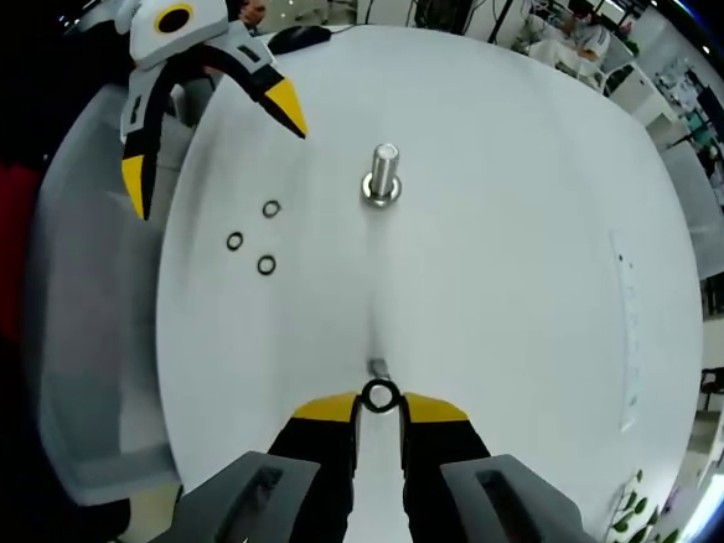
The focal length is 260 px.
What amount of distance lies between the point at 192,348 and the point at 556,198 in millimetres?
431

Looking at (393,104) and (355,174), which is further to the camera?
(393,104)

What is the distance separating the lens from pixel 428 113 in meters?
0.27

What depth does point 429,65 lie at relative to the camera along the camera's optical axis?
11.88 inches

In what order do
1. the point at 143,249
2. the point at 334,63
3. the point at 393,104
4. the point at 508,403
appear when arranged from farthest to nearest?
the point at 334,63 > the point at 393,104 > the point at 143,249 > the point at 508,403

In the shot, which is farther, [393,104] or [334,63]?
[334,63]

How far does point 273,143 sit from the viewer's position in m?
0.25

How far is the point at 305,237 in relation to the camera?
0.23 metres

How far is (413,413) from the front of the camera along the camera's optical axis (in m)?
0.08

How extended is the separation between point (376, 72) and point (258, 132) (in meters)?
0.18

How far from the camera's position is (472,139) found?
26.4 centimetres

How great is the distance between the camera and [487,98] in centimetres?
28.8

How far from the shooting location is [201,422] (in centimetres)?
18.5

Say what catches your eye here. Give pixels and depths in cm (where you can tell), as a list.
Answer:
- small washer [381, 384]
- large upright bolt [383, 175]: 19.4 cm

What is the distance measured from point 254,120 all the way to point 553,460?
53.3 cm

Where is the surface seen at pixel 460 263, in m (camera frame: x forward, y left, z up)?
(0.226, -0.089, 0.008)

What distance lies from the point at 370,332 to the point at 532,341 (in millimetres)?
160

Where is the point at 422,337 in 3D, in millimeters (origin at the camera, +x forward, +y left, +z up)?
(210, -50, -55)
